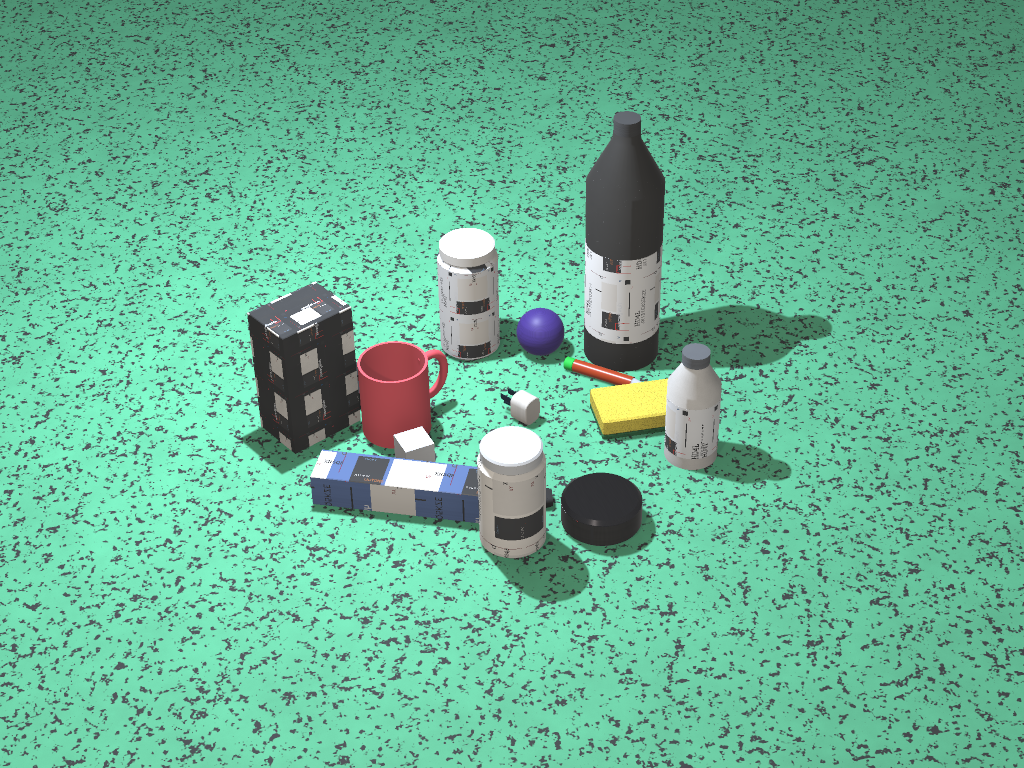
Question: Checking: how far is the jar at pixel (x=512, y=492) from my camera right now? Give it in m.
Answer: 1.78 metres.

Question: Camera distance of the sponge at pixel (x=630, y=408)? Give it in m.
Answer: 2.00 metres.

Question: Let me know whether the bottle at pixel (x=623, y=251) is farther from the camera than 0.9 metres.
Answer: Yes.

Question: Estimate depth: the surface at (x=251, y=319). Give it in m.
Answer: 1.93 metres.

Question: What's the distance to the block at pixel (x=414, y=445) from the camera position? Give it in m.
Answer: 1.94 metres.

